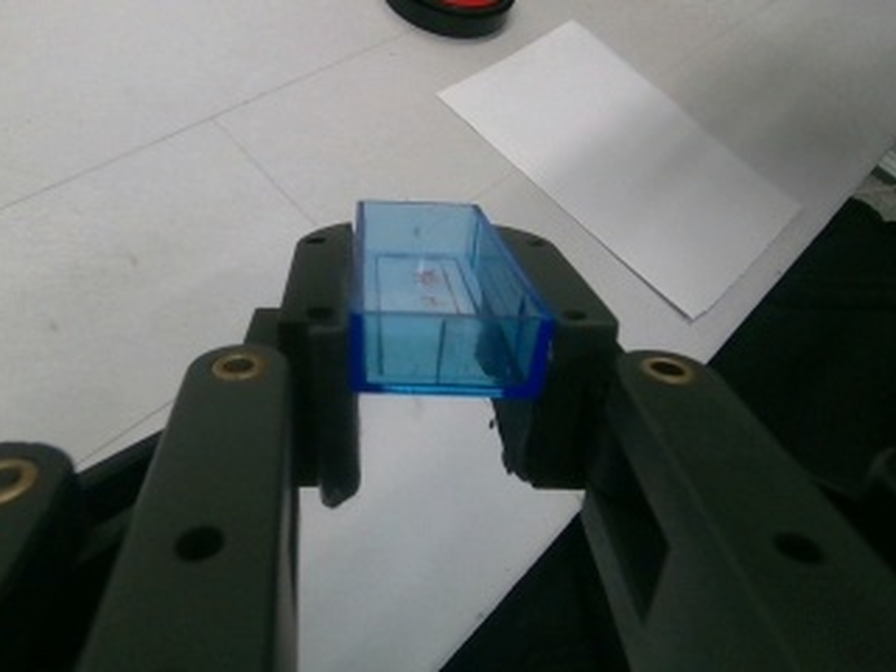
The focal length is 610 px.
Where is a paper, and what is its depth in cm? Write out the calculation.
Location: (681, 208)
Opposite edges: (511, 59), (748, 265)
Apparent size = √((748 - 511)² + (265 - 59)²) = 314 px
Actual size ≈ 14.6 cm
Depth = focal length · actual size / apparent size = 610 · 14.6 / 314 = 28.4 cm
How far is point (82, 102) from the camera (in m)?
0.234
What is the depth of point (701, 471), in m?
0.061
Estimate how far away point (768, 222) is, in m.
0.274
